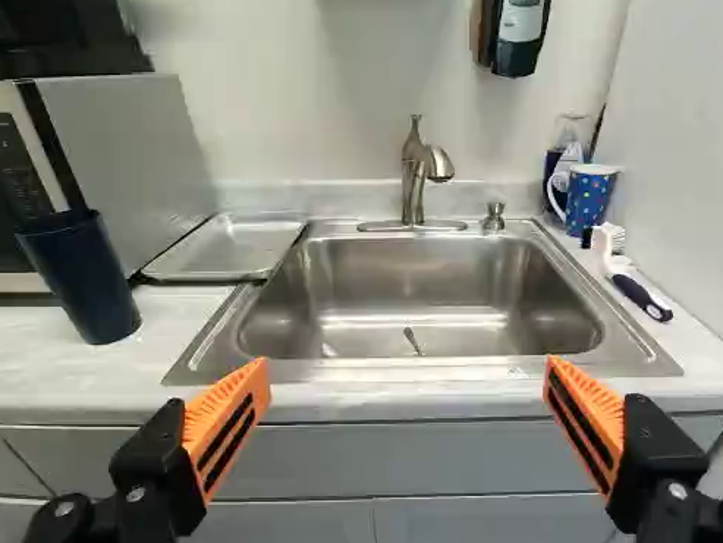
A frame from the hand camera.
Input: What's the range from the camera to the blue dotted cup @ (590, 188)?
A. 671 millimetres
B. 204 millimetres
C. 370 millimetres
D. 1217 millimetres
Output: A
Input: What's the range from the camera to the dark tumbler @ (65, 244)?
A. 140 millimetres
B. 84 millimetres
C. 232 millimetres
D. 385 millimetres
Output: D
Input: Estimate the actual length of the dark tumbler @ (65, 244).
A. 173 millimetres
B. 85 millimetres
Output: A
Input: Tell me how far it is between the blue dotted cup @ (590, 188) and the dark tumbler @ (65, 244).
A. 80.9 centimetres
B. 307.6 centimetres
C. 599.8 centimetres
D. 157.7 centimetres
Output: A
